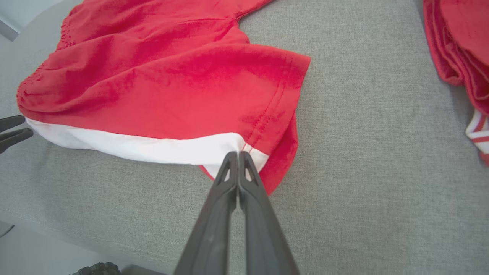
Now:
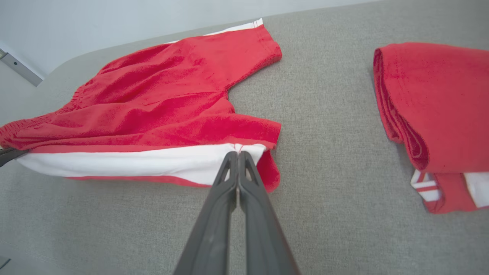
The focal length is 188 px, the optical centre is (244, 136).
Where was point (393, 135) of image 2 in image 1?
[448, 75]
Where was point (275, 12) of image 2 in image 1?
out of view
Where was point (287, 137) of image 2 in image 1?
[314, 79]
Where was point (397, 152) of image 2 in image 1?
[451, 96]
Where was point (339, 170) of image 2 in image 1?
[379, 117]
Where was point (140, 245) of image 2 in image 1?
[139, 205]
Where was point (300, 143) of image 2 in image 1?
[331, 86]
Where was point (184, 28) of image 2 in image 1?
out of view
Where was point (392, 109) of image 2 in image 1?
[448, 43]
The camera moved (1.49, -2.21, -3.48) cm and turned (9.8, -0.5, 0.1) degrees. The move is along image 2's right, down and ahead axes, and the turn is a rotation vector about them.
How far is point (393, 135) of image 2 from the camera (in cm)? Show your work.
Match in image 1: (448, 75)
Lens distortion: too large to triangulate
Depth ≈ 17.2 cm
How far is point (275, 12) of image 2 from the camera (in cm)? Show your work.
Match in image 1: out of view, so can't triangulate
Depth ≈ 49.6 cm
